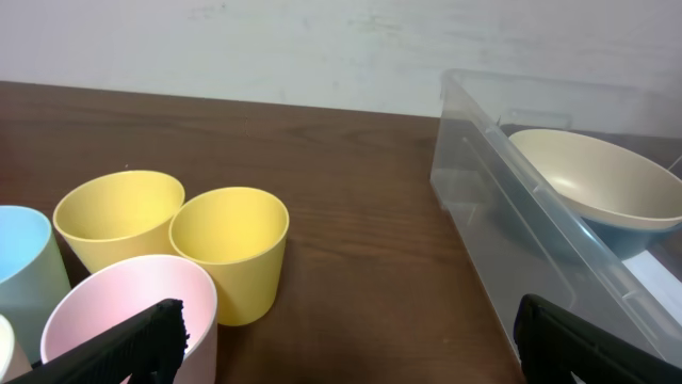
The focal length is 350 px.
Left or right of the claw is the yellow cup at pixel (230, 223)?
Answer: left
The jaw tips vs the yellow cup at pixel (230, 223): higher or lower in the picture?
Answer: Lower.
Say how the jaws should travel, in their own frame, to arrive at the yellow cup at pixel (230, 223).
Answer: 3.5in left; 2.8in down; 6.5in forward.
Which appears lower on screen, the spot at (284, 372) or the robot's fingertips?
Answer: The spot at (284, 372).
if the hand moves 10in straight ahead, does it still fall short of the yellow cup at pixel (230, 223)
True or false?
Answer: False.
